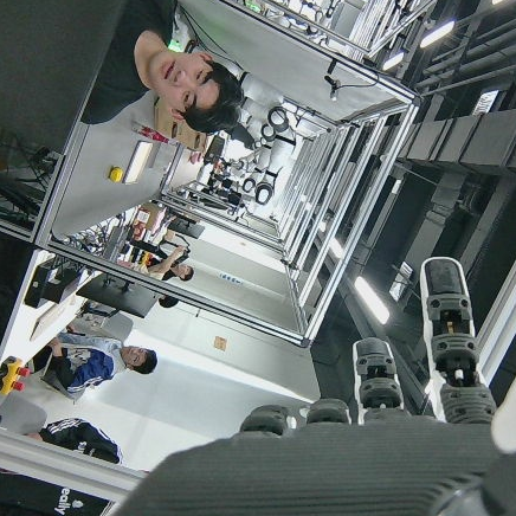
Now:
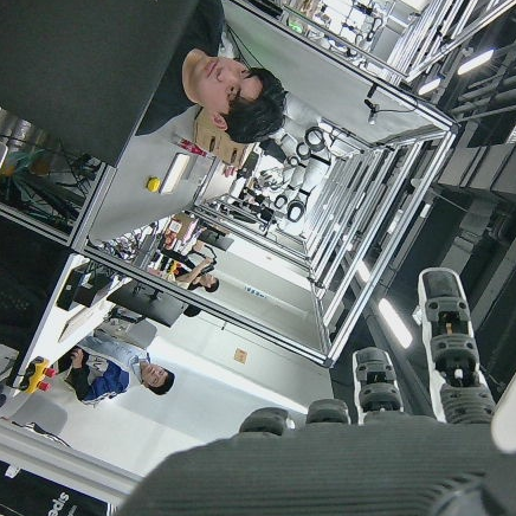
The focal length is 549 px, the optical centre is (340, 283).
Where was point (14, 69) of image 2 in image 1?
out of view
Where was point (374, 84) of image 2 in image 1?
[334, 60]
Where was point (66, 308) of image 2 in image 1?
[35, 305]
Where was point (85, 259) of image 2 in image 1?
[51, 255]
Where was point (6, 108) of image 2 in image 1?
out of view
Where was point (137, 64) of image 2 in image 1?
[78, 46]
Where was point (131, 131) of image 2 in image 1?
[77, 116]
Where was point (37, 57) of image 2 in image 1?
out of view
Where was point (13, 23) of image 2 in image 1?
out of view
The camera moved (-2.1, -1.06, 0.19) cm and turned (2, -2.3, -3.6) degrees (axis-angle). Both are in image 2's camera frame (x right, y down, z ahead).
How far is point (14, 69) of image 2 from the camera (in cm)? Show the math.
Match in image 1: out of view, so can't triangulate
Depth by eye ≈ 70.7 cm
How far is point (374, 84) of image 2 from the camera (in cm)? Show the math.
Match in image 1: (334, 60)
Lens distortion: small
Corrected for the turn = (334, 60) rotated by (-2, 2.3, 3.6) degrees = (369, 83)
Parallax in x = 369 − 374 = -5 px, too small to triangulate
Depth by eye ≈ 224.6 cm
